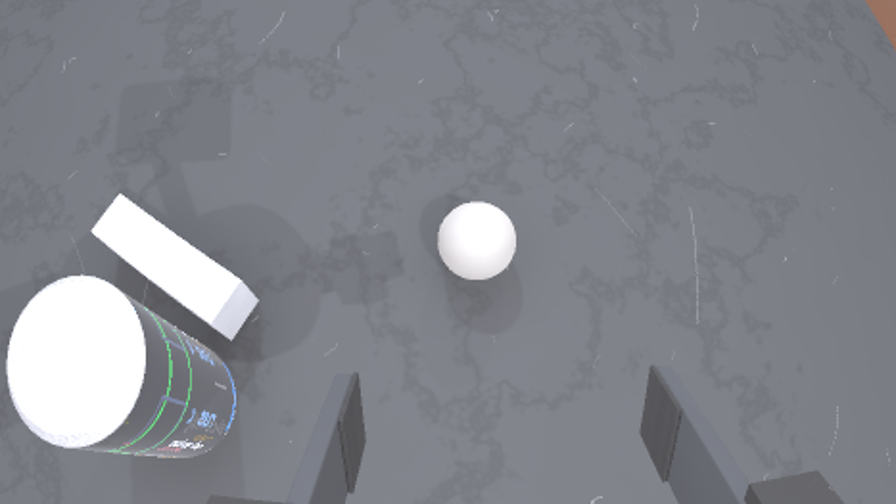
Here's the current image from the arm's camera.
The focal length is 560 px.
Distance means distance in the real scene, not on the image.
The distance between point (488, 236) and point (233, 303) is 13.7 cm.
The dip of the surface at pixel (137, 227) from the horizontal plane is 0 degrees.
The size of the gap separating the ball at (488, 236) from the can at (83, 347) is 13.2 cm.
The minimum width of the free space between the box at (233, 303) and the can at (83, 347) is 1.1 cm.
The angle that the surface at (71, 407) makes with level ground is 0 degrees.
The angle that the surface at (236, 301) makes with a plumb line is 1 degree.
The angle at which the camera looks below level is 69 degrees.
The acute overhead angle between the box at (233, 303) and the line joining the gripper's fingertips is 30 degrees.
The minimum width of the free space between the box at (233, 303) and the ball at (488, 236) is 10.5 cm.
